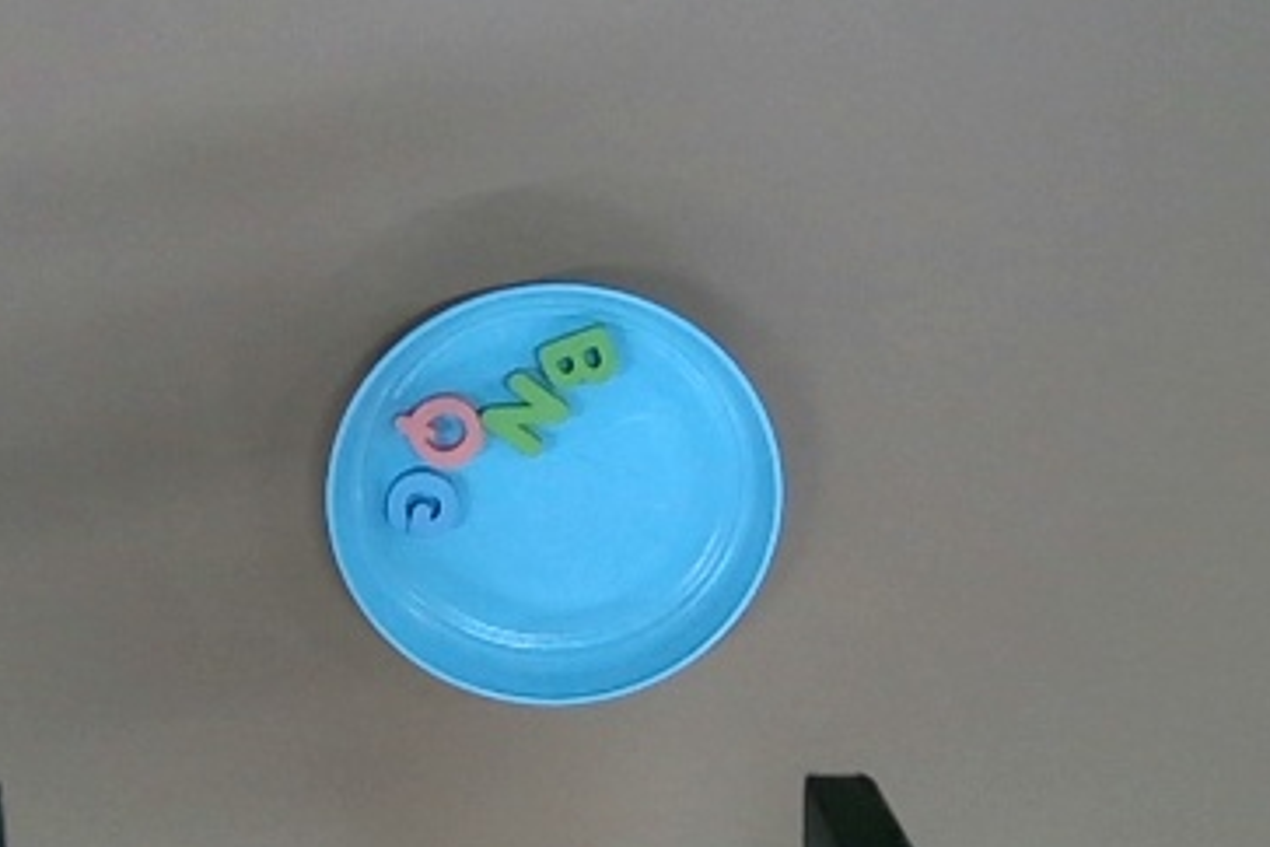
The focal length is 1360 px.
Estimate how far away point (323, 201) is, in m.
0.578
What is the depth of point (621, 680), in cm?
61.3
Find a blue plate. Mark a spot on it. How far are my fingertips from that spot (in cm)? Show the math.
Where the fingertips would meet: at (405, 802), depth ≈ 16.4 cm
Blue plate: at (551, 498), depth ≈ 61.0 cm
Forward = object depth - fingertip depth = 61.0 - 16.4 = 44.6 cm
Right of the fingertips ≈ 3.6 cm
Down from the fingertips ≈ 2.5 cm
Total distance = √(forward² + right² + down²) = √(44.6² + 3.6² + 2.5²) = 44.8 cm
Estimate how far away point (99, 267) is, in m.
0.586
